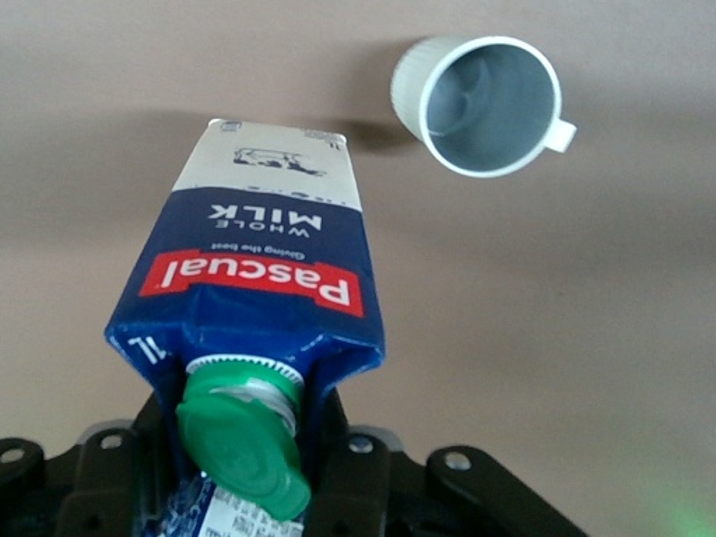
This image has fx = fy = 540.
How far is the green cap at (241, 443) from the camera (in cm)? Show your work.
True size ~ 3.0 cm
Edges: (233, 362), (248, 499)
Size in the image = sqrt((248 - 233)**2 + (499 - 362)**2) = 138 px
Distance from the camera = focal length * true size / size in the image = 540 * 3.0 / 138 = 11.7 cm
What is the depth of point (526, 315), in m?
0.48
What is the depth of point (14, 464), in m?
0.10
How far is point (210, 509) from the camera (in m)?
0.12
